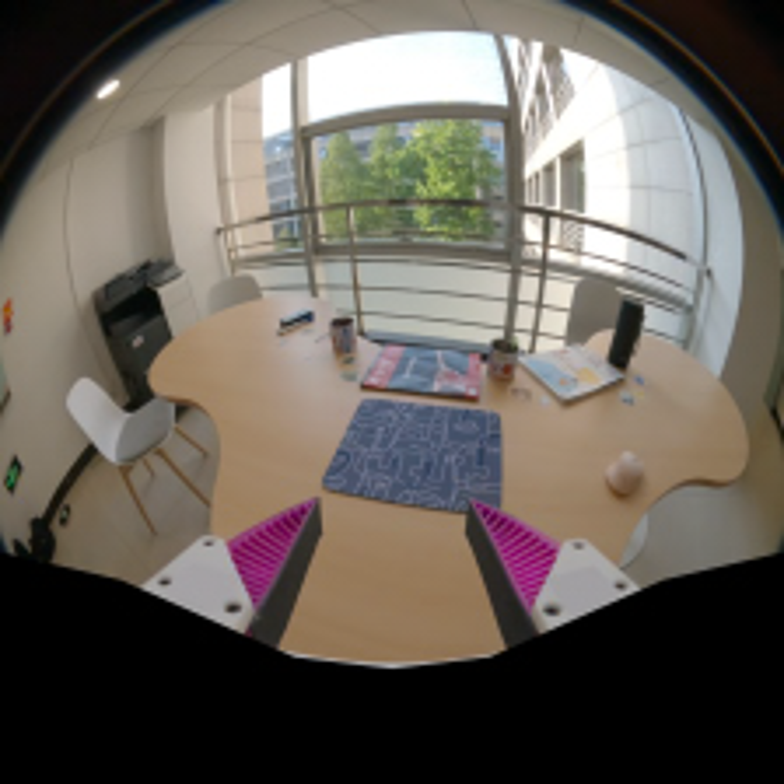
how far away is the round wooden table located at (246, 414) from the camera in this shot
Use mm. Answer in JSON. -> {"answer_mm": 670}
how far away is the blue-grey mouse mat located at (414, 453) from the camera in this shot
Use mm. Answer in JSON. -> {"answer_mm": 550}
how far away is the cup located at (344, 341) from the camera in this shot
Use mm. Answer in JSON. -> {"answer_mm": 850}
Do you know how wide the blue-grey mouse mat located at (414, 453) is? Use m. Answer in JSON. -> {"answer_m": 0.298}
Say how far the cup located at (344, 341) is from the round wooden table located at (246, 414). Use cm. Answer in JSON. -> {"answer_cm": 34.0}
